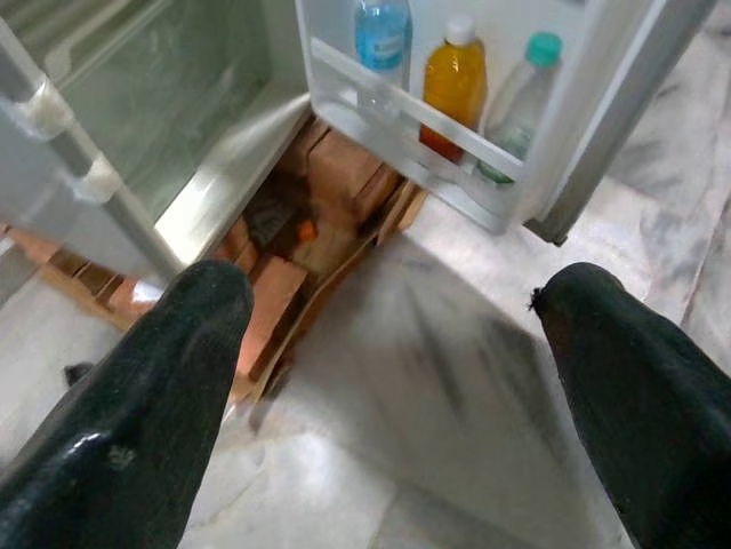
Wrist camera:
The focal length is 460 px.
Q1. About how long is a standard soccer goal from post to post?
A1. About 7.3 metres

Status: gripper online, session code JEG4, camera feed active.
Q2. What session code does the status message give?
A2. The session code is JEG4.

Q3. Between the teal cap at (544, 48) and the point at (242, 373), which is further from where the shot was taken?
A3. The point at (242, 373).

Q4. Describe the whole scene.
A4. An open refrigerator with bottles in its door rack stands over reddish bricks and some cardboard. The floor around it is pale and marble-like, and two dark gripper fingers reach in from the bottom of the view.

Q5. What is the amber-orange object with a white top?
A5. It is a bottle that looks amber-orange.

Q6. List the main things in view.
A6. Open fridge, three bottles, bricks, cardboard, marble-like floor, two gripper fingers

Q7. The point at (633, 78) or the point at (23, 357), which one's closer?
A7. The point at (633, 78).

